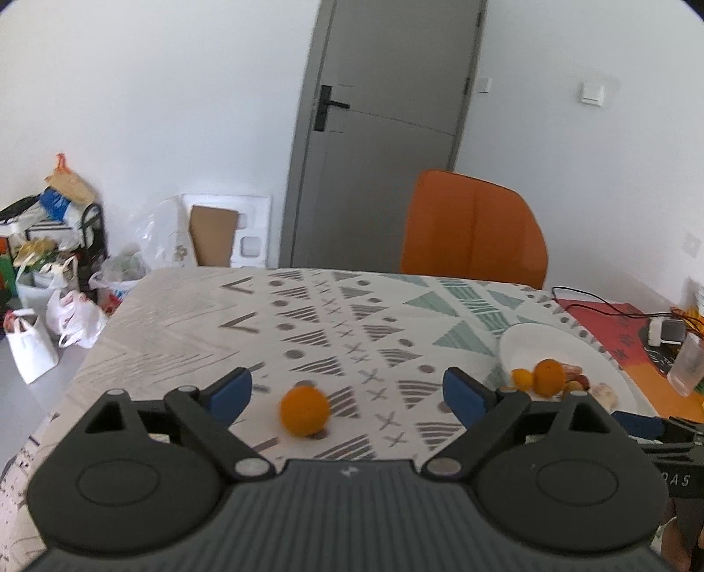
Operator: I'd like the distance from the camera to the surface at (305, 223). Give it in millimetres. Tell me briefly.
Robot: The surface at (305, 223) is at a depth of 1662 millimetres.
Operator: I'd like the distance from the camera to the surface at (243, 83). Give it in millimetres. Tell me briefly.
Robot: The surface at (243, 83) is at a depth of 1240 millimetres.
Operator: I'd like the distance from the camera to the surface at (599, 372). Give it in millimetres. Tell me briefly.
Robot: The surface at (599, 372) is at a depth of 332 millimetres.
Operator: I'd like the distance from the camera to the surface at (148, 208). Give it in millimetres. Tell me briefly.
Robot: The surface at (148, 208) is at a depth of 1332 millimetres.
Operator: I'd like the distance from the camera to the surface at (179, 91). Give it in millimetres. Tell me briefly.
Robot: The surface at (179, 91) is at a depth of 1169 millimetres.
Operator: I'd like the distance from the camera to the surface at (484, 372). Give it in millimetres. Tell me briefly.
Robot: The surface at (484, 372) is at a depth of 339 millimetres.
